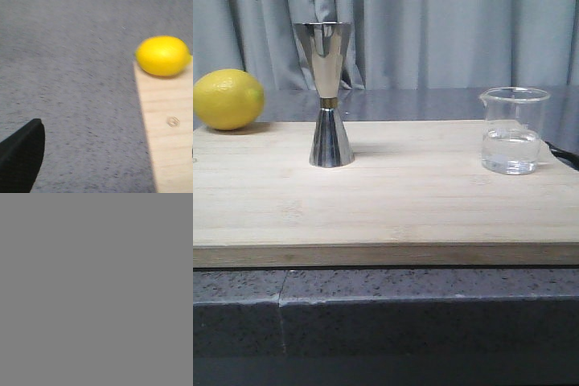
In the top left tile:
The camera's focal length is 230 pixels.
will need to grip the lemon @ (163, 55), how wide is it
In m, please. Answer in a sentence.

The true width of the lemon @ (163, 55) is 0.088 metres.

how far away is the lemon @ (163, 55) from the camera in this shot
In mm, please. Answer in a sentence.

The distance from the camera to the lemon @ (163, 55) is 351 millimetres.

